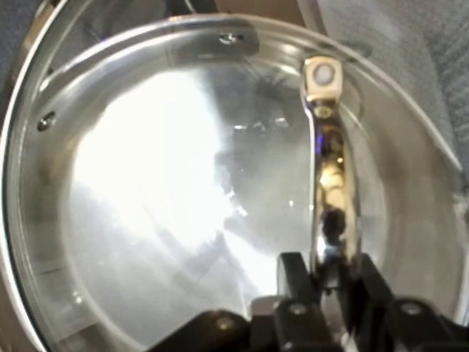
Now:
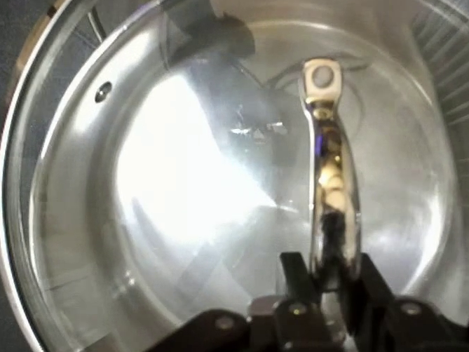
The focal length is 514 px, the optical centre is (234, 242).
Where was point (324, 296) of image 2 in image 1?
moved
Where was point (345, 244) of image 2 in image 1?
moved
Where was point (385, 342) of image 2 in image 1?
on the gripper
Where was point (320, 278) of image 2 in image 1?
on the gripper
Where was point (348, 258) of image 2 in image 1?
moved
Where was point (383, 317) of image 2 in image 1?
on the gripper
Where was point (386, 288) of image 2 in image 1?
on the gripper
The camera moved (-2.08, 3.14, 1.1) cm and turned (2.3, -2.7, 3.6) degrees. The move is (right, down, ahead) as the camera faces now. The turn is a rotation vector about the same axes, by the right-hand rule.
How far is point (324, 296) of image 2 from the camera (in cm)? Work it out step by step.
Same point in image 1: it moved, so can't triangulate
Depth by eye ≈ 16.1 cm
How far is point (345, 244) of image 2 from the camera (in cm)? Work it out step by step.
Same point in image 1: it moved, so can't triangulate
Depth by eye ≈ 15.2 cm
